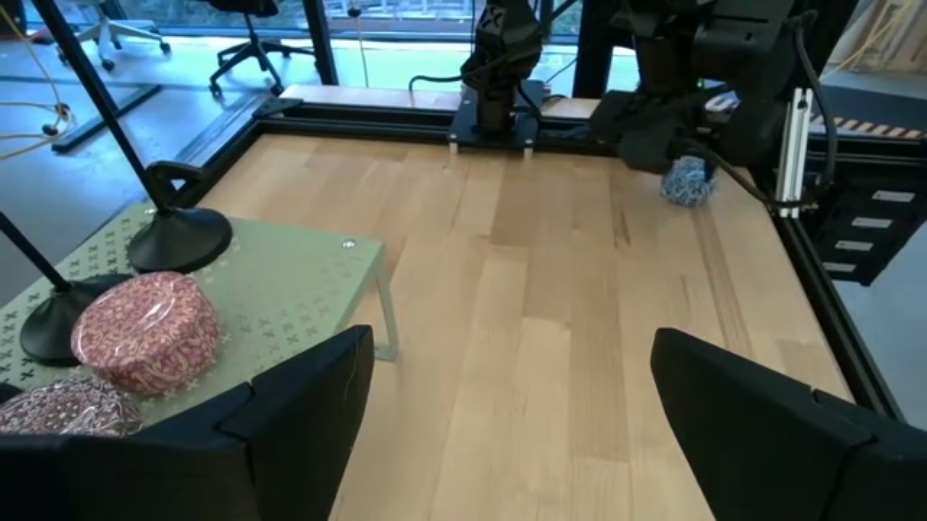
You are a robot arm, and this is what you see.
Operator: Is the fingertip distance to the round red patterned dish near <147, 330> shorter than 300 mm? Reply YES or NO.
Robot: YES
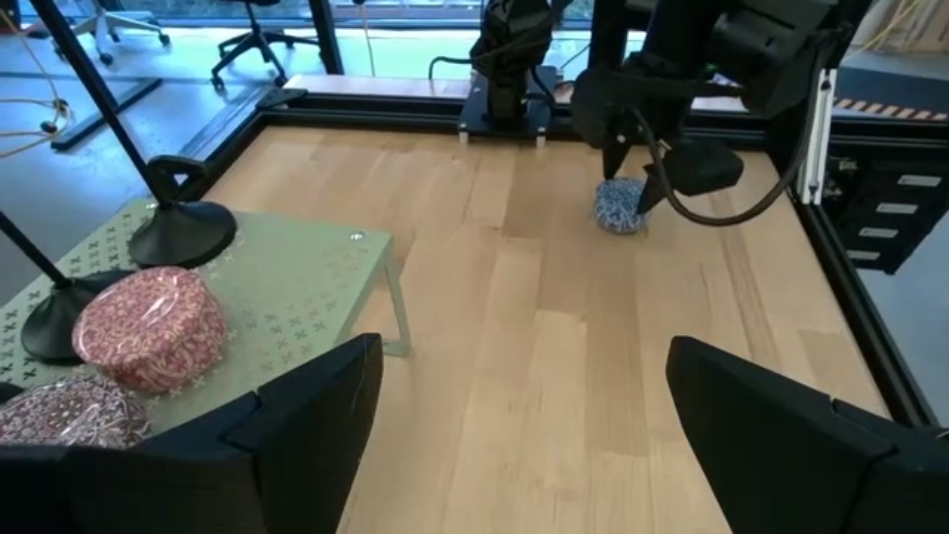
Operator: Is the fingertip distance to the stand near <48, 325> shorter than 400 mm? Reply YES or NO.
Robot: YES
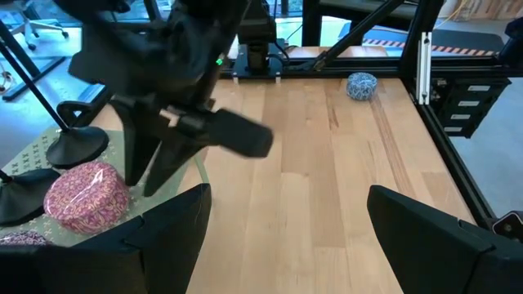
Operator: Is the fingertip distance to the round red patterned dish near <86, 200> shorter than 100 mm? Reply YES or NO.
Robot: NO
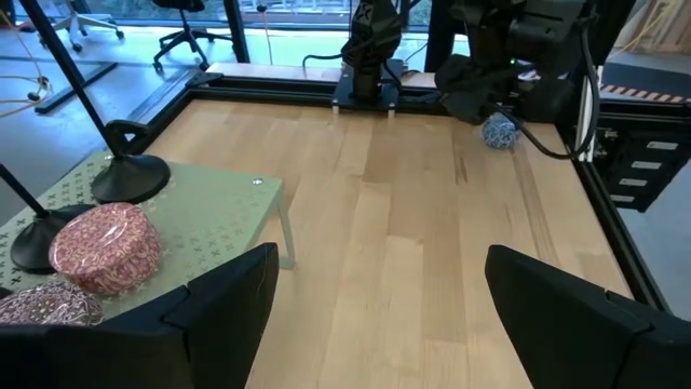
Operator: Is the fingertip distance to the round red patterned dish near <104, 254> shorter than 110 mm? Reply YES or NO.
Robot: NO
